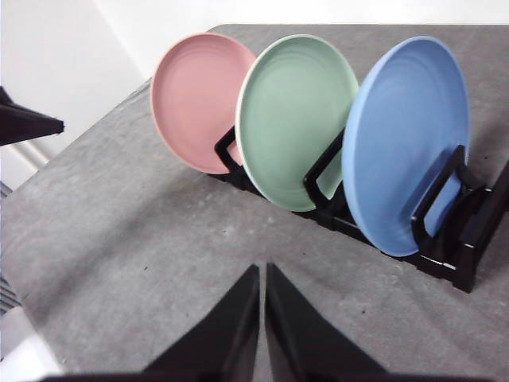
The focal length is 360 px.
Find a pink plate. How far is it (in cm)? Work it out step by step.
Location: (199, 77)
Endpoints: (182, 160), (212, 33)
Span in the image = sqrt((212 - 182)^2 + (160 - 33)^2) = 130 px
Physical span: about 18.3 cm
Distance = focal length * physical span / span in the image = 360 * 18.3 / 130 = 50.7 cm
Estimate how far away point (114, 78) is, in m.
1.536
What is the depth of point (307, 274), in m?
0.411
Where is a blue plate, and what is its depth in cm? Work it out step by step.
Location: (407, 122)
Endpoints: (360, 227), (448, 48)
Span in the image = sqrt((448 - 360)^2 + (227 - 48)^2) = 199 px
Physical span: about 18.6 cm
Distance = focal length * physical span / span in the image = 360 * 18.6 / 199 = 33.6 cm
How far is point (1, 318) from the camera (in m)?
0.536
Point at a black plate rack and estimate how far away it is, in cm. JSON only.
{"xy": [449, 255], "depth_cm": 34.8}
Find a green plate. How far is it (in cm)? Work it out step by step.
Location: (299, 87)
Endpoints: (261, 194), (317, 37)
Span in the image = sqrt((317 - 261)^2 + (194 - 37)^2) = 167 px
Physical span: about 18.6 cm
Distance = focal length * physical span / span in the image = 360 * 18.6 / 167 = 40.1 cm
